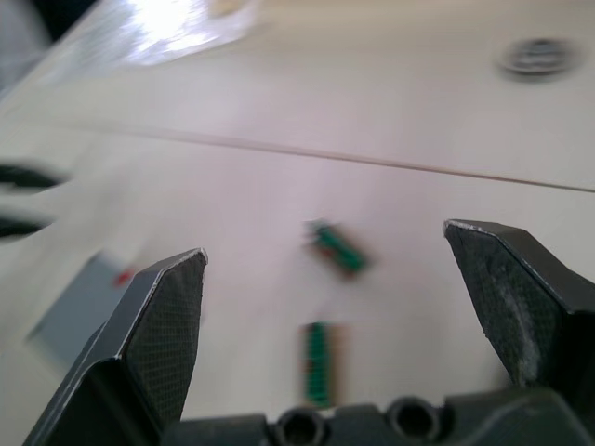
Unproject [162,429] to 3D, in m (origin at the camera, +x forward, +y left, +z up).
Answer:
(0.066, 0.025, -0.038)

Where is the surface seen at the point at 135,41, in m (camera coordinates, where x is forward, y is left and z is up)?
(0.509, 0.230, 0.257)

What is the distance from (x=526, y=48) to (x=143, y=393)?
1.255 ft

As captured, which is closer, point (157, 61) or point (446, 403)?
point (446, 403)

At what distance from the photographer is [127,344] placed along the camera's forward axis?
0.061m

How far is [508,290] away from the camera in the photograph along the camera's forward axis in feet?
0.242

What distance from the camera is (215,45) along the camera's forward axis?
45.5 centimetres

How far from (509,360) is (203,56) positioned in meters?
0.472

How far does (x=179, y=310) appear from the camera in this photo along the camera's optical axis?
83mm

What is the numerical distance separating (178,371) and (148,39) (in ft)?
1.791

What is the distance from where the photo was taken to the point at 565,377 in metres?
0.061

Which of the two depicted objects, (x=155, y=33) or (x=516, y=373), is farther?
(x=155, y=33)

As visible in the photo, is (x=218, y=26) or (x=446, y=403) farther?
(x=218, y=26)

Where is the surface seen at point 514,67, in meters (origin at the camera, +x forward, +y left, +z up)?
(0.304, -0.184, 0.132)

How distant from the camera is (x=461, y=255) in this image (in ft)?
0.314

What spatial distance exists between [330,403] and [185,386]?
13.9 centimetres

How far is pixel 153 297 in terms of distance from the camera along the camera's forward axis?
0.071m

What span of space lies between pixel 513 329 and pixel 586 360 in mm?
14

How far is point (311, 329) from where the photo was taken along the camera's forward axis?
0.222 meters

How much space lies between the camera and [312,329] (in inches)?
8.71
